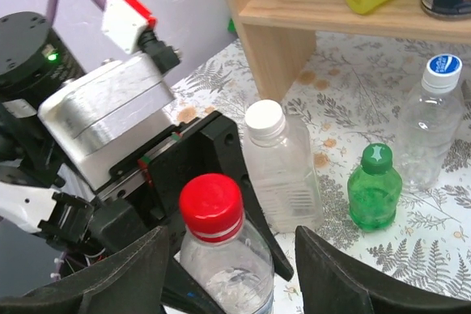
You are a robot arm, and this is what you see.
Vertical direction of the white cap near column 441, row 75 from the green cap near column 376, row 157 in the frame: up
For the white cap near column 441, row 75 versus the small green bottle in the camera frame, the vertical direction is up.
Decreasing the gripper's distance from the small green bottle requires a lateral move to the right.
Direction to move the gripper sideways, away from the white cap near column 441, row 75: left.
